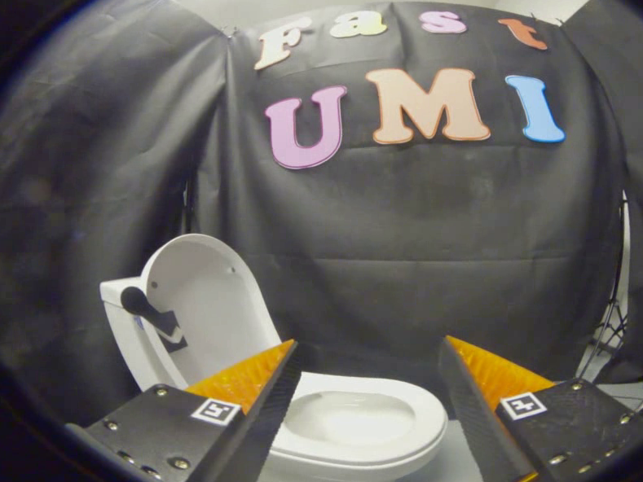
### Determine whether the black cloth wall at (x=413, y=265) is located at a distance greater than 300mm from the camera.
yep

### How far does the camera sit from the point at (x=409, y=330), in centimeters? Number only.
72.0

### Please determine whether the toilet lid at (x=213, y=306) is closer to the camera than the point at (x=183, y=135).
yep

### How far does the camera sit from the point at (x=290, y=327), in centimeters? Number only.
89.6

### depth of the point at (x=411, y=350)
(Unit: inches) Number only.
28.2

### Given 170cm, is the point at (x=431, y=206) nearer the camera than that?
yep

